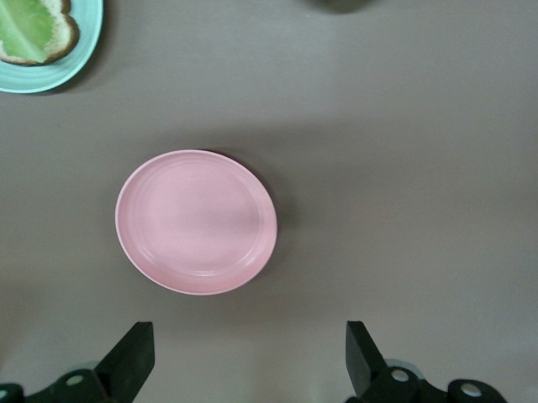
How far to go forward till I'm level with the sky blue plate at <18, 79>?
Estimated 19.7 cm.
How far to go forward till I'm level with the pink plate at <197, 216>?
Estimated 25.8 cm.
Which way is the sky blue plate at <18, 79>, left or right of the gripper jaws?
Left, I think.
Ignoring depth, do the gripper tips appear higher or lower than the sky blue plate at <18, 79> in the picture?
In the picture, the gripper tips appear lower than the sky blue plate at <18, 79>.
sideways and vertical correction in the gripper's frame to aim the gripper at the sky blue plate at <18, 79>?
It's 26.1 cm to the left and 18.0 cm up.
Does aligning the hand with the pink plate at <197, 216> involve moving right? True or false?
false
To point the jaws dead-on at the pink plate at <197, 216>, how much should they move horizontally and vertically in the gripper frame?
Aligning the claw with the pink plate at <197, 216> in the gripper frame takes 8.6 cm to the left and 2.5 cm up.
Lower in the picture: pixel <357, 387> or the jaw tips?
Pixel <357, 387> is lower in the picture.
